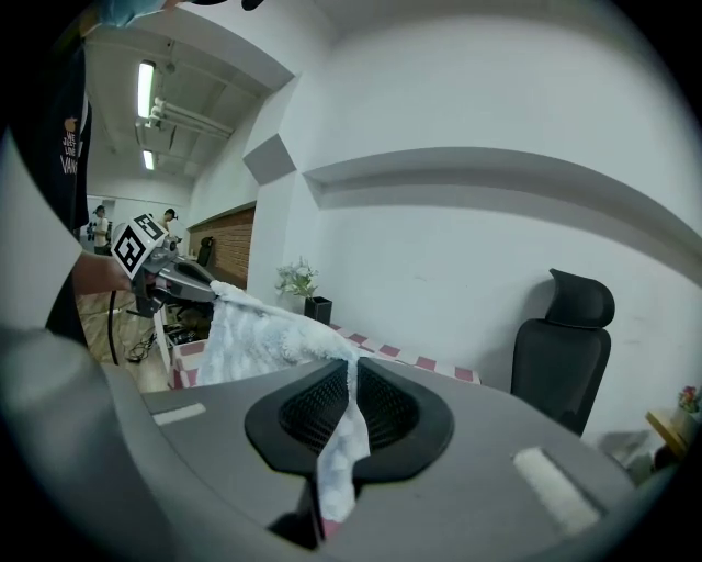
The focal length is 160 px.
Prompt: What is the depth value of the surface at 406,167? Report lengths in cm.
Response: 59.0 centimeters

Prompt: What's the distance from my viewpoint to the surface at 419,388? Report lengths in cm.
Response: 6.6 centimeters

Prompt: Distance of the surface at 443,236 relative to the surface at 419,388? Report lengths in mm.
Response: 629 millimeters

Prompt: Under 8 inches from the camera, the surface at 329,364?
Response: yes

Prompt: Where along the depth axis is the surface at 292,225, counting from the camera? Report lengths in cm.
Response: 77.5 centimeters

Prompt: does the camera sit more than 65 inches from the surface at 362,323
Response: no

